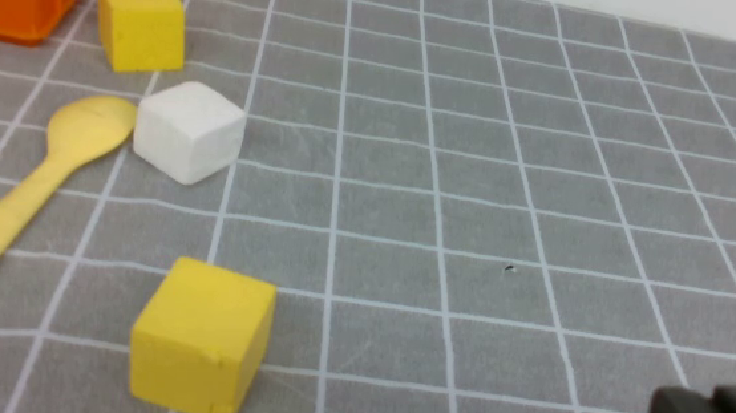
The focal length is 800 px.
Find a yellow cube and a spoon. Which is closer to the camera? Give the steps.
Yellow cube: at (199, 337), depth ≈ 24.7 cm
Spoon: at (88, 126), depth ≈ 34.9 cm
Depths: 24.7 < 34.9
Answer: yellow cube
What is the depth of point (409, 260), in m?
0.347
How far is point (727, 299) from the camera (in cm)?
37.2
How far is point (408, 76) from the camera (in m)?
0.464
